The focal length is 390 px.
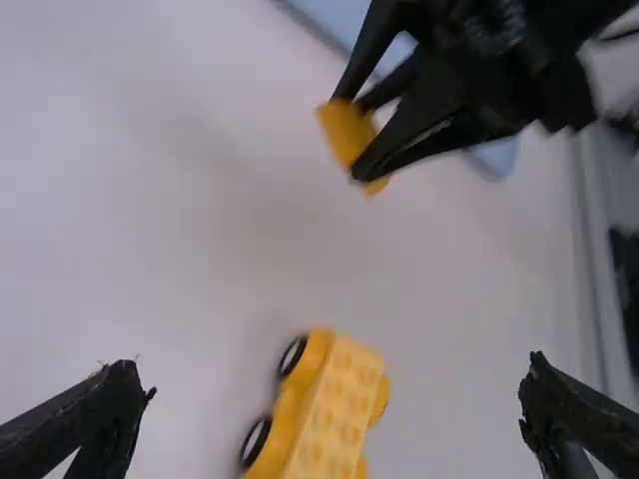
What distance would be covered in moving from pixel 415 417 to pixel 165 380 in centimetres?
15.9

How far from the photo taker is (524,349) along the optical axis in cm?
34.1

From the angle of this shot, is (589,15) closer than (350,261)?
Yes

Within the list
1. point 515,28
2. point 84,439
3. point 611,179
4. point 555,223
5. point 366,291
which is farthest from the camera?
point 611,179

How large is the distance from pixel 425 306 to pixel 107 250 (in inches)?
9.00

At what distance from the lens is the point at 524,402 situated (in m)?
0.10

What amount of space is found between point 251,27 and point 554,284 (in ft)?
1.38

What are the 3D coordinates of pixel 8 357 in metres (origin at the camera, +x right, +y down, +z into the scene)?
(-0.145, 0.052, 0.176)

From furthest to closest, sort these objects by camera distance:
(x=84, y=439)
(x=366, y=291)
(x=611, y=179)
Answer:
(x=611, y=179) → (x=366, y=291) → (x=84, y=439)

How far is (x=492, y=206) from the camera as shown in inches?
17.35

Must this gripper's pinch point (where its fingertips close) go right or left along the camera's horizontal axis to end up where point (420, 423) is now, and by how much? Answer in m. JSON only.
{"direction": "right", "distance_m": 0.061}

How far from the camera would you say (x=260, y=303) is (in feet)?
0.81

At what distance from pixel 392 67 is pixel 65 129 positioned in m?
0.35

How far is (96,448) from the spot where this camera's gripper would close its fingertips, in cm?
5.2

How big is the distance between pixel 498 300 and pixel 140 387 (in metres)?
0.33

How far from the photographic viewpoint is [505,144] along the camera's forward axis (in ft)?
1.76

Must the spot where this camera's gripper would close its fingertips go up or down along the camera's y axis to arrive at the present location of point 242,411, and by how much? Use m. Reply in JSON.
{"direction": "down", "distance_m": 0.056}

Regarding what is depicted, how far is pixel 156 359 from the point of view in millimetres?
203

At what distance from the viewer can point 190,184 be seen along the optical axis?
269 mm

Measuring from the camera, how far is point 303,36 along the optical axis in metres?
0.44

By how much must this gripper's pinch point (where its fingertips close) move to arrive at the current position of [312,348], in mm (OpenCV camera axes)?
(-9, 24, 120)

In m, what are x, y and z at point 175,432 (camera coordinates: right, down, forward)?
(-0.075, 0.093, 0.191)

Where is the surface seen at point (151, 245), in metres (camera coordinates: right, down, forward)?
(-0.106, 0.002, 0.233)

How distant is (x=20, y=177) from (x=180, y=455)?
0.579ft

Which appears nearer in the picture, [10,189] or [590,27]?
[590,27]

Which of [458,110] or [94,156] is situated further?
[94,156]

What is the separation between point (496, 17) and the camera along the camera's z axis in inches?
5.27
